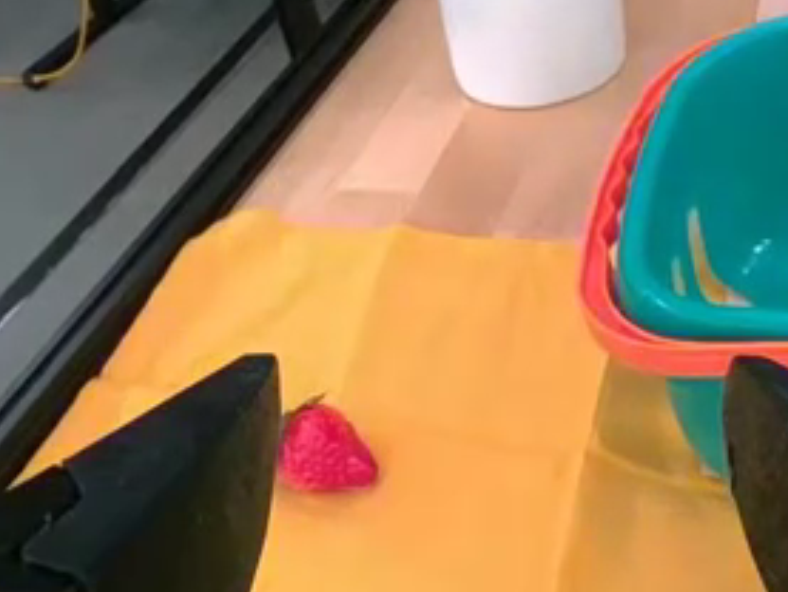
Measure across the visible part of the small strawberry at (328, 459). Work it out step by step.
Actual size ≈ 2.8 cm
Edges: (328, 408), (328, 490)
Size in the image = 490 - 408 = 82 px
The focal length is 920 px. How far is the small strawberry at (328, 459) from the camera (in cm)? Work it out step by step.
Depth = focal length * actual size / size in the image = 920 * 2.8 / 82 = 31.4 cm
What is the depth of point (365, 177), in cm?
47.1
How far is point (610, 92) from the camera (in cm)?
48.5
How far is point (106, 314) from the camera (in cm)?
40.7
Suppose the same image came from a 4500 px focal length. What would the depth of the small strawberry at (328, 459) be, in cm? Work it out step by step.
Depth = focal length * actual size / size in the image = 4500 * 2.8 / 82 = 153.7 cm
